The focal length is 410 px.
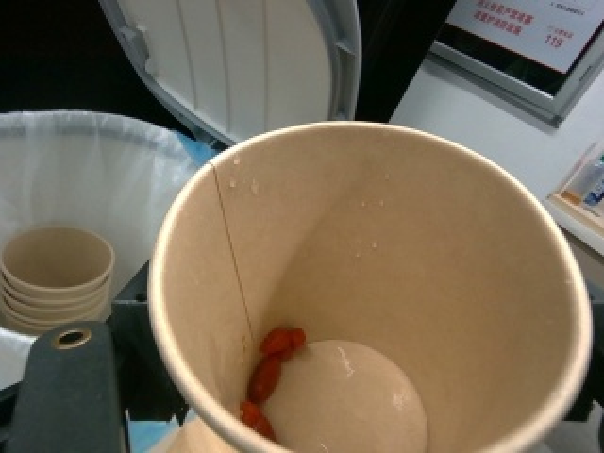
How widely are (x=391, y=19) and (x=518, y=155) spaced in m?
0.599

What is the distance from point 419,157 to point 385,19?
3.937ft

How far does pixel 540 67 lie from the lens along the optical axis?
123.7 cm

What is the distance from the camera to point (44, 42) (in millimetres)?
541

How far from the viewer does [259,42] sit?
22.3cm

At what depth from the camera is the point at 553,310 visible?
0.231 ft

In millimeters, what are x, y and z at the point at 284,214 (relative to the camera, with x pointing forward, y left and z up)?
(107, 5, 3)

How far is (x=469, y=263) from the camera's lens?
0.095m

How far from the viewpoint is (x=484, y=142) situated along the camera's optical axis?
55.07 inches

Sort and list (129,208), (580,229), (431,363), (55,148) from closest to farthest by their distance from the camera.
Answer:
(431,363) → (55,148) → (129,208) → (580,229)

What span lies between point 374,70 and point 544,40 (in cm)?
52.0

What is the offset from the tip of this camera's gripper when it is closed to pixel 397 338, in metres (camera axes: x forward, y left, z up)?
(0.026, -0.022, -0.031)

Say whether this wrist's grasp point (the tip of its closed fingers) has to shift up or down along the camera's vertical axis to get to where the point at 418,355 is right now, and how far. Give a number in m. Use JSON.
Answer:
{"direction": "down", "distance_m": 0.035}

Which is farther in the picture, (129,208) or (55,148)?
(129,208)

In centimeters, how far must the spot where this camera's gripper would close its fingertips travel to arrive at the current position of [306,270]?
2.2

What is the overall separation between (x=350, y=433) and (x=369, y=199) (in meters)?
0.069

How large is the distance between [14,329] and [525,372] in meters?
0.338

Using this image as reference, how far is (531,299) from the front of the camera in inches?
3.06

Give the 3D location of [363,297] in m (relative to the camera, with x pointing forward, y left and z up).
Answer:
(0.137, -0.021, -0.024)

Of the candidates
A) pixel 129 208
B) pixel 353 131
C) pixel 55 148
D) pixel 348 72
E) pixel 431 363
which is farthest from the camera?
pixel 129 208

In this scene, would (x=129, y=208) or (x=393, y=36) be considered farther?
(x=393, y=36)

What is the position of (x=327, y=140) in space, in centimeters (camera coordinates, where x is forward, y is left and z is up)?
(9.6, -0.6, 2.0)

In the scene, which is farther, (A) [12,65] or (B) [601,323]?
(A) [12,65]

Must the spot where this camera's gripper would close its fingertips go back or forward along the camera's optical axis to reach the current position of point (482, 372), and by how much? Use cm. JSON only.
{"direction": "back", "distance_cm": 2.1}

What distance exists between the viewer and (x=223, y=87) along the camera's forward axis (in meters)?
0.276

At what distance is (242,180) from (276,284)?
0.149ft

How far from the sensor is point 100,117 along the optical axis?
310 millimetres
